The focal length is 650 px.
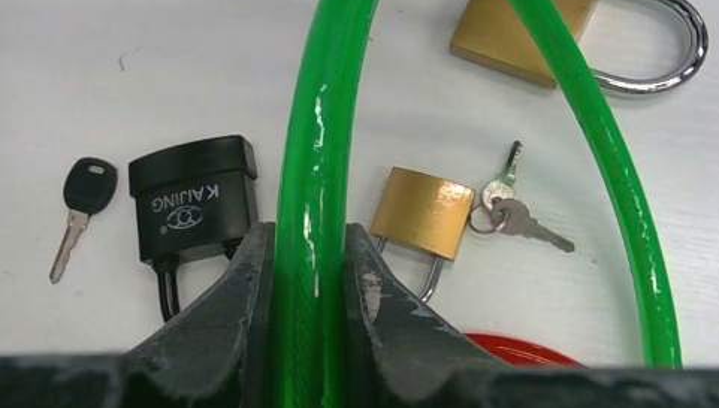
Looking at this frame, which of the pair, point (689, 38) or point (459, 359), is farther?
point (689, 38)

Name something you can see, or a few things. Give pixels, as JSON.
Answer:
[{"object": "green cable lock", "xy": [323, 94]}]

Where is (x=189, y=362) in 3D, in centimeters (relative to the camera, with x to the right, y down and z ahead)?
(-2.0, 1.8, 7.4)

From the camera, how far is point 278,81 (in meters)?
0.32

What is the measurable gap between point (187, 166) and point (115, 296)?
0.07m

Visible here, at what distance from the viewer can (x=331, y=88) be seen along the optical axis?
0.420ft

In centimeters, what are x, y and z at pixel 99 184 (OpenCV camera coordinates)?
(-12.9, -1.0, 31.3)

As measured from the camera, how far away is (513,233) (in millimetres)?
272

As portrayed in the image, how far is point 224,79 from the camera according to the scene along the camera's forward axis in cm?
32.3

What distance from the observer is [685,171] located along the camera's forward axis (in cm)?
26.7

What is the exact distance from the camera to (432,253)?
26.9cm

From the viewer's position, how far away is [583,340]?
0.26 m

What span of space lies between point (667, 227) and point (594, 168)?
0.04 m

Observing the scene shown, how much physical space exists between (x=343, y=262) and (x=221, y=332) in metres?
0.04

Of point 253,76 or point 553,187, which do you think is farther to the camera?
point 253,76

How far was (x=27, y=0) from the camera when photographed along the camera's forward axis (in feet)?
1.21

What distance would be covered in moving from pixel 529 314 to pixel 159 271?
156mm

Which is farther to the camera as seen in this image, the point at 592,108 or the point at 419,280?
the point at 419,280
